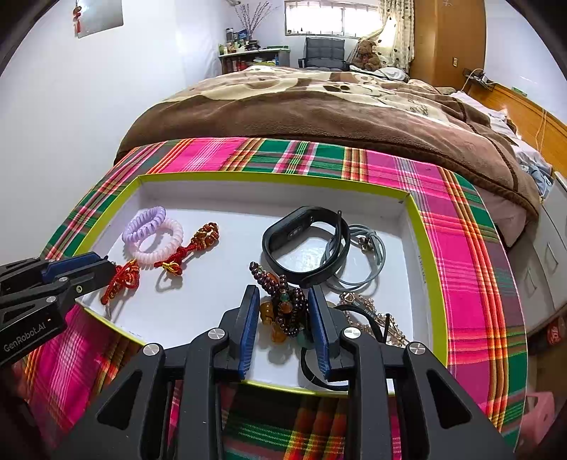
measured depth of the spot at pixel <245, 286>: 0.15 m
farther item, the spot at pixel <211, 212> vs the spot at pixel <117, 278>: the spot at pixel <211, 212>
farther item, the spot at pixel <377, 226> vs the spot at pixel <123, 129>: the spot at pixel <123, 129>
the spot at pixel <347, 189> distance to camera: 0.17 m
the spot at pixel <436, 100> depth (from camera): 0.75 m
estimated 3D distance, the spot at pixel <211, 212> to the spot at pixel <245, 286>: 0.09 m
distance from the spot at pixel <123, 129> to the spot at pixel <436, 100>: 1.97 m
